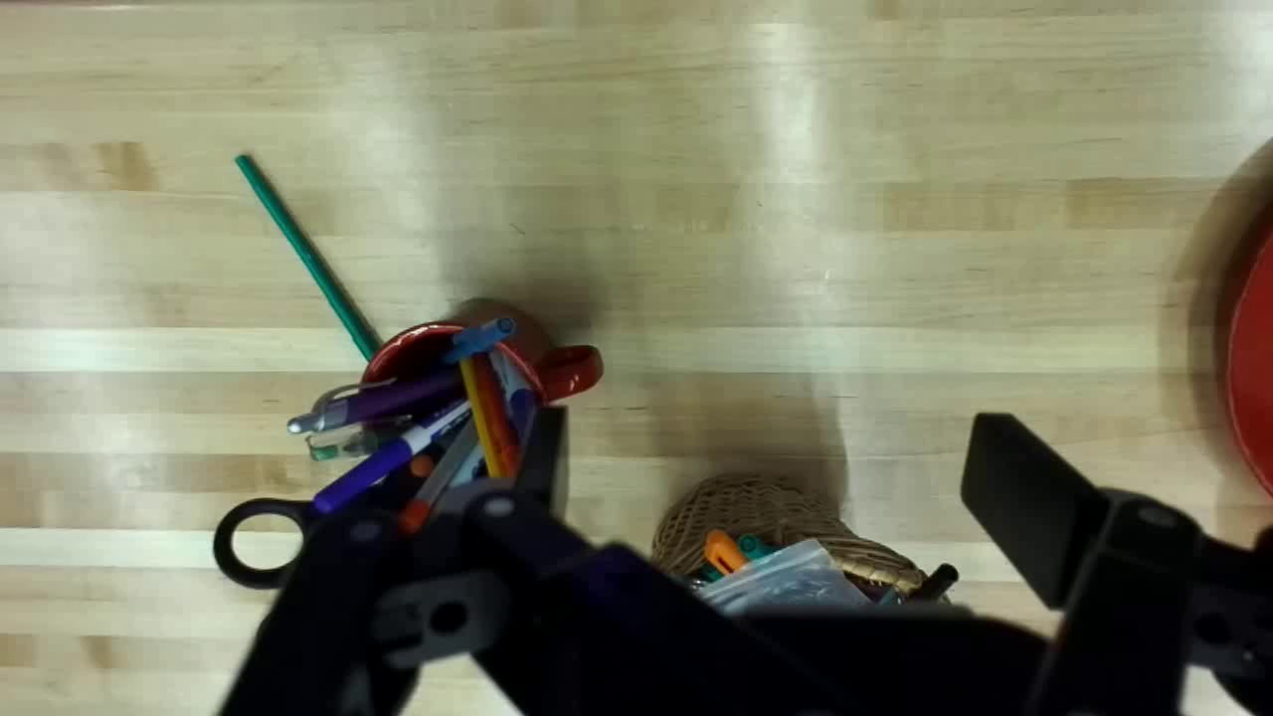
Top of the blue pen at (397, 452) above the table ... 0.128 meters
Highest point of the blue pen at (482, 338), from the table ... 0.085 meters
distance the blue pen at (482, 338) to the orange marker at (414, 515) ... 0.084 meters
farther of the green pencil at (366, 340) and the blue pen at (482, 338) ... the green pencil
